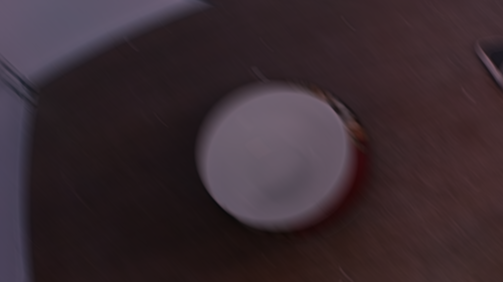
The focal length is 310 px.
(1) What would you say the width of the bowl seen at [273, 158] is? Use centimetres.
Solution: 11.5 cm.
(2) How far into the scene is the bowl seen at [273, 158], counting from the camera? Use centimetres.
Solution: 28.2 cm.
